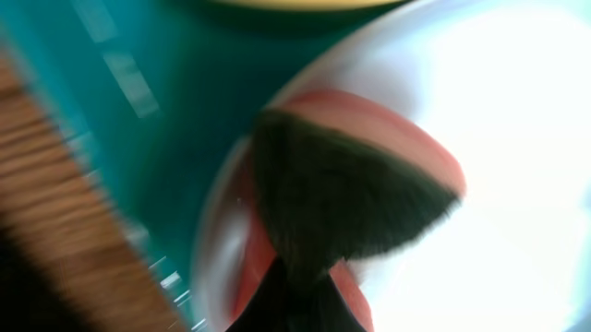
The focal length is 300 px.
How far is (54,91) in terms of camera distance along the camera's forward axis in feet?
0.295

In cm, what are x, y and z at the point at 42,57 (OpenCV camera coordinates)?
(-7.3, -3.2, 8.6)

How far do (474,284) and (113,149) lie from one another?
0.489 ft

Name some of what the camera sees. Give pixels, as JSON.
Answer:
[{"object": "dark sponge", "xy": [342, 203]}]

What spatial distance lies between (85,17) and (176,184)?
54 mm

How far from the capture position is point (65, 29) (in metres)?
0.083

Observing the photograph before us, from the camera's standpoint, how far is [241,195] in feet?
0.338

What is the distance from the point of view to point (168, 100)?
3.60 inches

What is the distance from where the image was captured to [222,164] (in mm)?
100

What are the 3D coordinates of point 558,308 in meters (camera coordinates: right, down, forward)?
(0.116, 0.063, 0.132)

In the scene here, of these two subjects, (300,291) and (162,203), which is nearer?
(300,291)

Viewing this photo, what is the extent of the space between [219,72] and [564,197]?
134mm

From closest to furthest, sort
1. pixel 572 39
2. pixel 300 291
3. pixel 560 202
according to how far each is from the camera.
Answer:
1. pixel 300 291
2. pixel 572 39
3. pixel 560 202

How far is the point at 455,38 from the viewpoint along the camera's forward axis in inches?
3.55

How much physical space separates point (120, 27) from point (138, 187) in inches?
1.99

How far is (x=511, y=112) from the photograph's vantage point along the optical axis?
0.100 metres

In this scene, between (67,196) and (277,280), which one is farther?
(67,196)

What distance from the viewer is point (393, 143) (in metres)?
0.100
